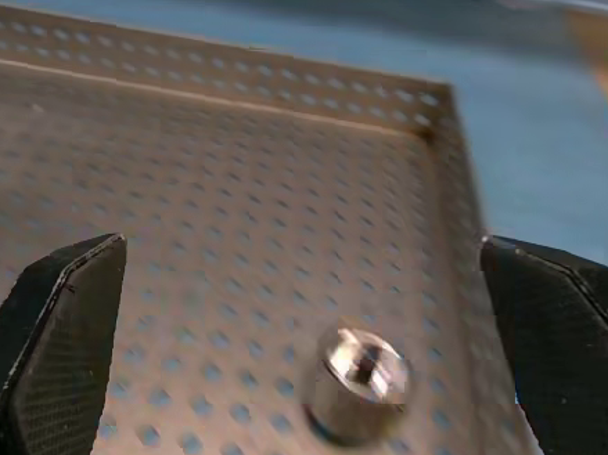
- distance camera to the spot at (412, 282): 0.263m.
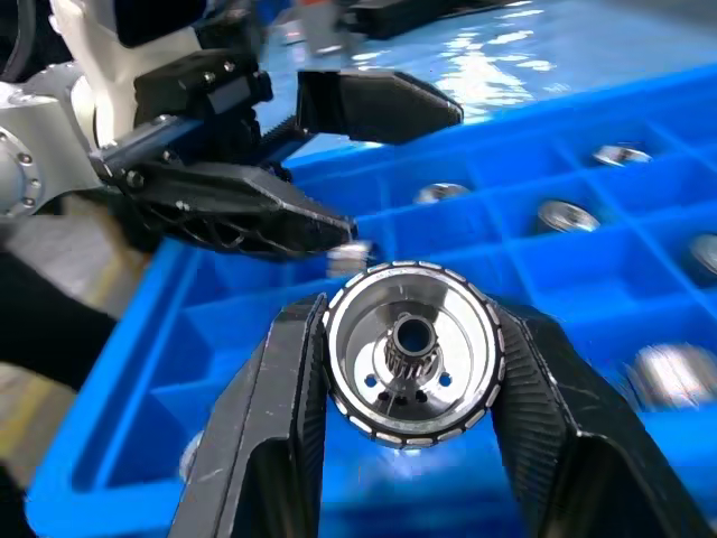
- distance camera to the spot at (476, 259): 0.193m.
